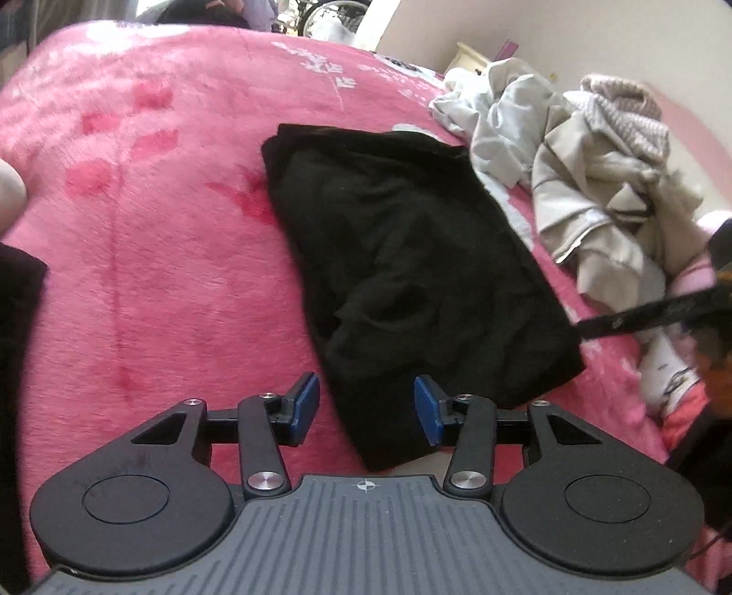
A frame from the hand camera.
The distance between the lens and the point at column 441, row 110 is 512 millimeters.
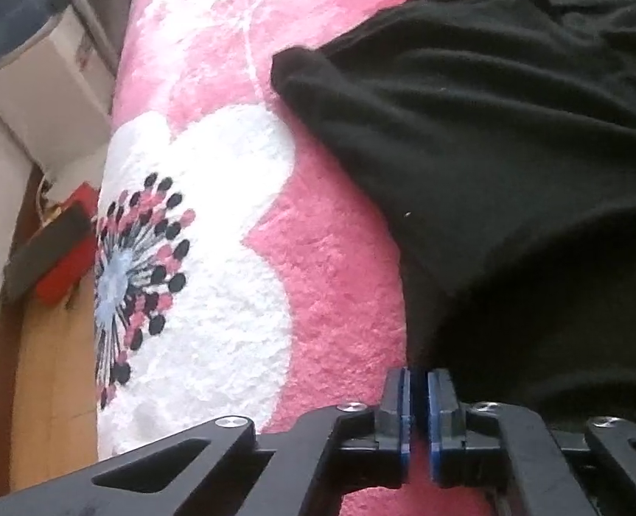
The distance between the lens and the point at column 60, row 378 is 935 millimeters.
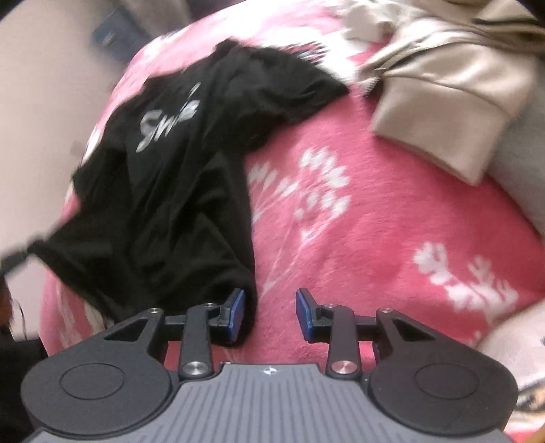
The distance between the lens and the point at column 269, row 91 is 245 millimeters.
